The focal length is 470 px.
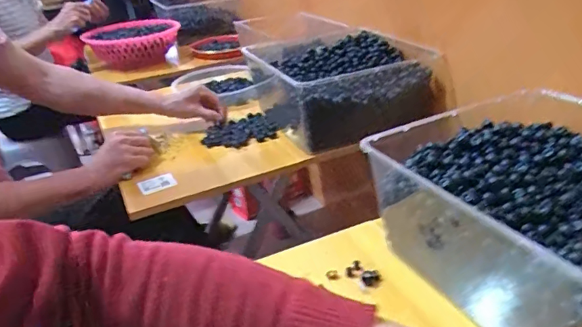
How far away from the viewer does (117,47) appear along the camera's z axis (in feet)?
4.674

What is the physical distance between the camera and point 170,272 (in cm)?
28.0

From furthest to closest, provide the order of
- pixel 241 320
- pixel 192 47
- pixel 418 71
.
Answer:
1. pixel 192 47
2. pixel 418 71
3. pixel 241 320

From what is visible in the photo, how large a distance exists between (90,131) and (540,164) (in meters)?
2.027

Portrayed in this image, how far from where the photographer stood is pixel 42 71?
2.940ft

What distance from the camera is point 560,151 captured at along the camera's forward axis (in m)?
0.552

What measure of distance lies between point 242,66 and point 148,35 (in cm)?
43.6

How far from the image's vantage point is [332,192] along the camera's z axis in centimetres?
171.9

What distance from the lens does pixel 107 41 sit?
1444 millimetres

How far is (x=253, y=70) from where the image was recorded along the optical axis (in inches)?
52.39

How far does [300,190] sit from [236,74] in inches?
21.99

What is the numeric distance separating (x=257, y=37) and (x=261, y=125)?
0.380m

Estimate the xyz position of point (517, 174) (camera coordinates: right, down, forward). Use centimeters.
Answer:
(25.9, 1.3, 53.8)

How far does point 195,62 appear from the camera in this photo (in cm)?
162.0

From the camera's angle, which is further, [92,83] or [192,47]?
[192,47]

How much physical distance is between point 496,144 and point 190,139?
0.598 metres

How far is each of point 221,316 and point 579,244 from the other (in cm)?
36.9

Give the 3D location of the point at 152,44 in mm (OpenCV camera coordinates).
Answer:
(-433, -374, 1479)

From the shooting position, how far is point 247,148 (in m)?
0.938

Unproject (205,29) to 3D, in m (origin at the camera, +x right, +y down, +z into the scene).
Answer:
(-0.335, -0.526, 1.857)

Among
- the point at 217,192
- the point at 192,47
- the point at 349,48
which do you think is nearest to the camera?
the point at 217,192

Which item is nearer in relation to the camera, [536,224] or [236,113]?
[536,224]

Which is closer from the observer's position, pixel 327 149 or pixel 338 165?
pixel 327 149
